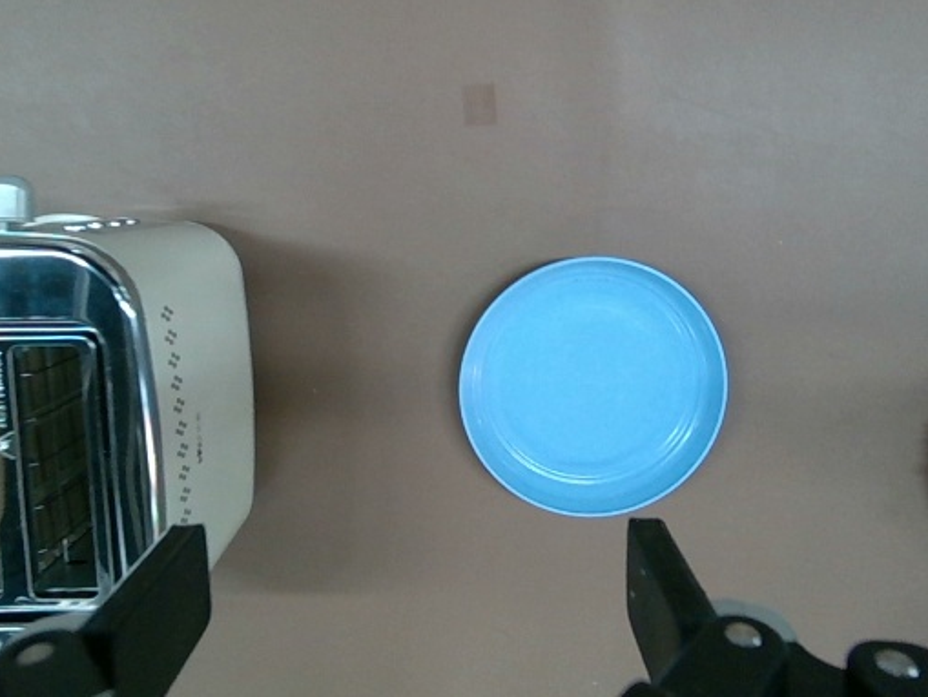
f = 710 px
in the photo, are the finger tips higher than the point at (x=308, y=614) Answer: Yes.
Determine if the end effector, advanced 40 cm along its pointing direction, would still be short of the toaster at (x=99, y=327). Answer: No.
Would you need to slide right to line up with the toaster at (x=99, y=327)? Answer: No.
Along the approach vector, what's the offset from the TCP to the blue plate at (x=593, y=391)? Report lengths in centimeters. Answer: Roughly 37.3 cm.
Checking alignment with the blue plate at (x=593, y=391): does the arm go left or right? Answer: Right.
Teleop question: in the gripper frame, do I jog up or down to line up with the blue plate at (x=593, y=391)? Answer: Down.
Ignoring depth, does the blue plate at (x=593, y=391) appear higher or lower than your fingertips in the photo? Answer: Higher.
